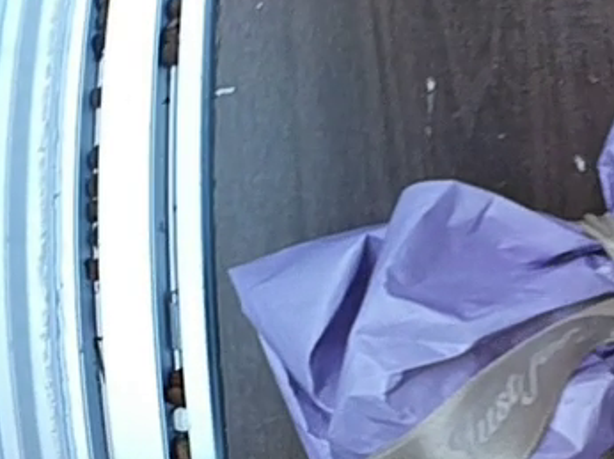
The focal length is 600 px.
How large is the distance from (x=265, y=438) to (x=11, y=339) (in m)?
0.10

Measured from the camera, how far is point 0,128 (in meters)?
0.21

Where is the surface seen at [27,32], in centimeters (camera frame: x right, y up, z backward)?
(-11.1, 7.7, -21.3)

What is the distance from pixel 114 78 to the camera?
0.682 feet

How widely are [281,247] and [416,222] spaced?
0.214 ft

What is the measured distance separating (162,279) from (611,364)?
0.14 m

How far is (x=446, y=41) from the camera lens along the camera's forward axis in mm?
191

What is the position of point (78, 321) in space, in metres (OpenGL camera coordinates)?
(-0.081, -0.031, -0.200)

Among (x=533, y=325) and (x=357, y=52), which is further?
(x=357, y=52)

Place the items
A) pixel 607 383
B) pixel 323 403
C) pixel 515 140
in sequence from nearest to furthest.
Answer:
pixel 607 383 → pixel 323 403 → pixel 515 140

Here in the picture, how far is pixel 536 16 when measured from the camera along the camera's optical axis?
0.19m

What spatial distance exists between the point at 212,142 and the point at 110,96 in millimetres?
44

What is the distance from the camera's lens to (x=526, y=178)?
183 mm

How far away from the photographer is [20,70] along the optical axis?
0.693 ft

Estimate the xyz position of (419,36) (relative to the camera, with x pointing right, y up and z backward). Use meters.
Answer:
(0.036, 0.065, -0.192)

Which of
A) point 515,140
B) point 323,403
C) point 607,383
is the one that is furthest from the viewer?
point 515,140

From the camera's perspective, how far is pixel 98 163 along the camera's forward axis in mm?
207

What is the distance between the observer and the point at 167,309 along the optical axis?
0.661 ft

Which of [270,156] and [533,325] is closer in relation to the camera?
[533,325]

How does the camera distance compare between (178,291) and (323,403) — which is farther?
(178,291)

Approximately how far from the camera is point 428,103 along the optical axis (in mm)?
190

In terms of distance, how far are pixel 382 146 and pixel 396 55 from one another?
0.104 feet

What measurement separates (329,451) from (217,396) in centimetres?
5.6
